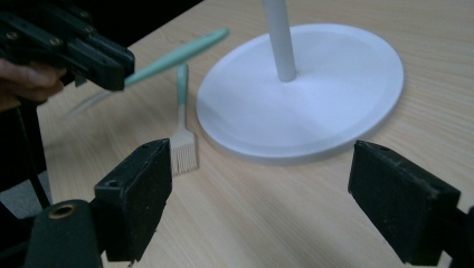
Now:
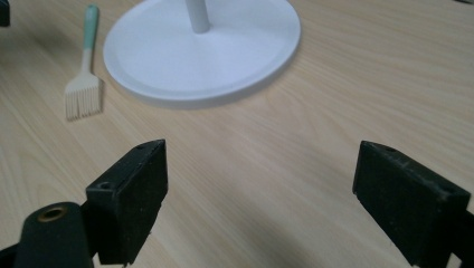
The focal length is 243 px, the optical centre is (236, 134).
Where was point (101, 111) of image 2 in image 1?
[197, 167]
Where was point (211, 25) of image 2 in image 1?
[298, 71]
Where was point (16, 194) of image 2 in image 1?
hidden
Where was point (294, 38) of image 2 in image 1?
[397, 79]
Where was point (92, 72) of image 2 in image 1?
[187, 127]
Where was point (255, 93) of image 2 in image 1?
hidden
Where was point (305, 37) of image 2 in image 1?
[409, 75]
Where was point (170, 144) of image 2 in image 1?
[269, 206]
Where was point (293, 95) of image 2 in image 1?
[406, 147]
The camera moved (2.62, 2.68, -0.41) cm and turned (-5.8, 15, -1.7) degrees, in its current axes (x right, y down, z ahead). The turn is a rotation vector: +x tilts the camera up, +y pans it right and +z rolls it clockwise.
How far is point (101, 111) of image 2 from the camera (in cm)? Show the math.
Same point in image 1: (197, 167)
Lens distortion: small
With the camera's turn undone = (197, 167) rotated by (5.8, -15, 1.7) degrees = (127, 141)
Parallax in y = 141 - 111 = 30 px
Pixels from centre = 141 - 134 = 7 px
Depth = (focal length × move down - pixels from centre × move ahead) / parallax = (243 × 2.68 - 7 × (-0.41)) / 30 = (651.24 - (-2.87)) / 30 = 654.11 / 30 = 21.8 cm
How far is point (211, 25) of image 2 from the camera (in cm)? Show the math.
Same point in image 1: (298, 71)
Lens distortion: small
With the camera's turn undone = (298, 71) rotated by (5.8, -15, 1.7) degrees = (236, 47)
Parallax in x = 236 - 211 = 25 px
Pixels from centre = 236 - 236 = 0 px
Depth = (focal length × move right - pixels from centre × move ahead) / parallax = (243 × 2.62 - 0 × (-0.41)) / 25 = (636.66 - 0) / 25 = 636.66 / 25 = 25.5 cm
